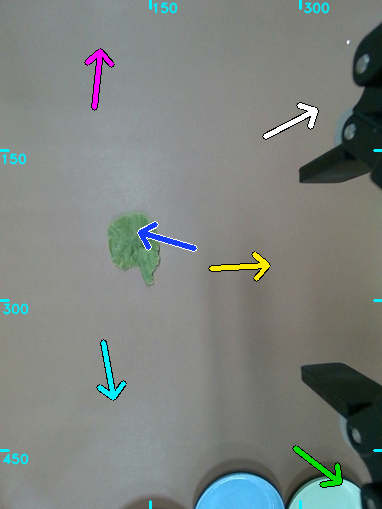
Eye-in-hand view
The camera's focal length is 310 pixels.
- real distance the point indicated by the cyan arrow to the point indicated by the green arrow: 529mm
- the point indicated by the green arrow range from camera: 670mm
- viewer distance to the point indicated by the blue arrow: 633mm
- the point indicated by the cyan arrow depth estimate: 638mm
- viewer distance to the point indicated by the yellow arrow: 663mm
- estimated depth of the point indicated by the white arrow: 665mm
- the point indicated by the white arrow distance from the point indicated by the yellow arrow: 354mm
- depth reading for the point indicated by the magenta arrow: 617mm
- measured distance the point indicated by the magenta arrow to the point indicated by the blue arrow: 375mm
